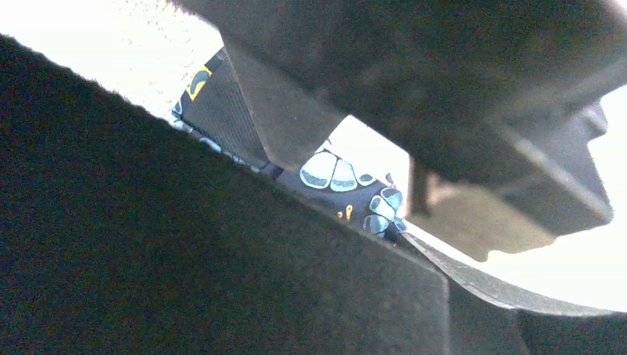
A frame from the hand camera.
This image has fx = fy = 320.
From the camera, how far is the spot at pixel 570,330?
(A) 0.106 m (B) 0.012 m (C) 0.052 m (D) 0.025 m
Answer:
(C)
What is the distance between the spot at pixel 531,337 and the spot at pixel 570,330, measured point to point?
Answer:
0.008 m
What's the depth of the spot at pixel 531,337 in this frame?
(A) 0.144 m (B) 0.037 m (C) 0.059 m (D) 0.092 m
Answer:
(C)
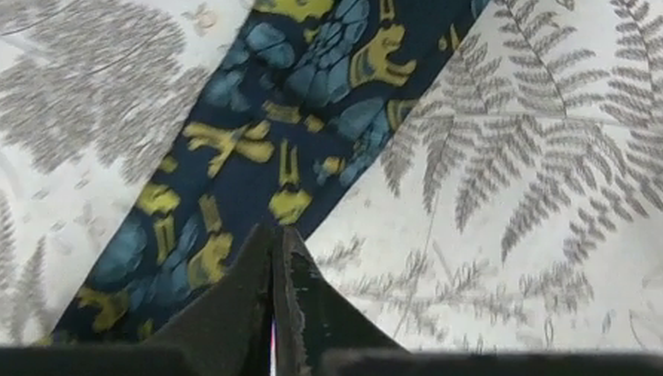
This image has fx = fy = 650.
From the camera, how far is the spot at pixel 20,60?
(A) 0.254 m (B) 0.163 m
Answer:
(A)
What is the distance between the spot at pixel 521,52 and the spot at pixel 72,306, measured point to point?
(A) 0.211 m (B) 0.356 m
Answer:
(A)
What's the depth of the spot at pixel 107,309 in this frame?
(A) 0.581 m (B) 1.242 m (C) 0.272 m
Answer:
(C)
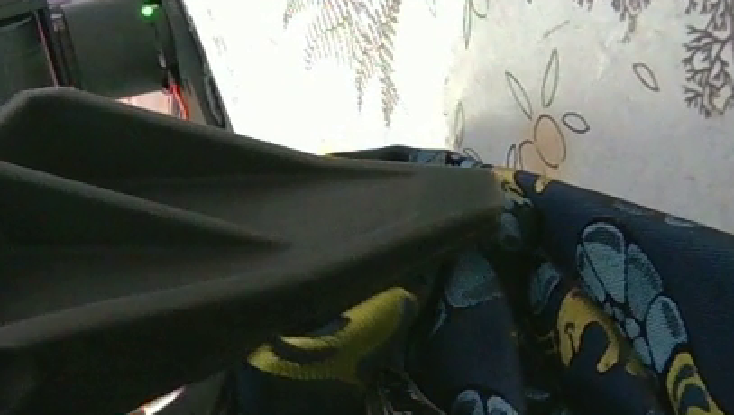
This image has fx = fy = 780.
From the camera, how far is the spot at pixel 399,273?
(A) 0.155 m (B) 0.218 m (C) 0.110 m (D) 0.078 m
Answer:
(C)
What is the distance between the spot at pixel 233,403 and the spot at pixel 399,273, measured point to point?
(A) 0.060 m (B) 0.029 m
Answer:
(B)
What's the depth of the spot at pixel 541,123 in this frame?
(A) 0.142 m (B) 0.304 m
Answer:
(A)
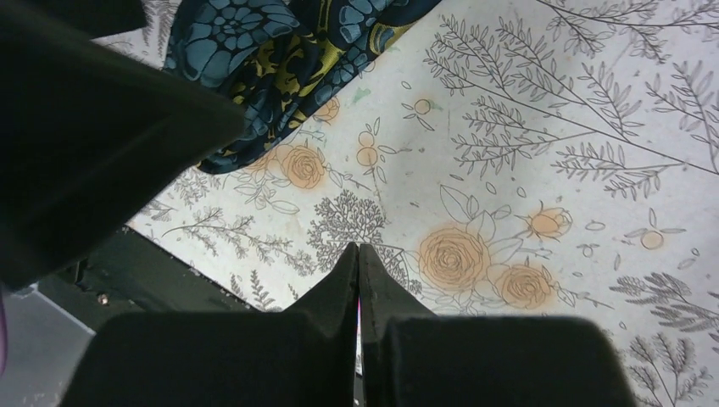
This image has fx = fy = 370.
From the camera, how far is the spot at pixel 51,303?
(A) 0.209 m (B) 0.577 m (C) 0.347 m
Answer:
(C)
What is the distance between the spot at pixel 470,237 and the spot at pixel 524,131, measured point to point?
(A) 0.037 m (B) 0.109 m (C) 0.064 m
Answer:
(C)
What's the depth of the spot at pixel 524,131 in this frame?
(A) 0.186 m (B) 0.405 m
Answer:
(A)
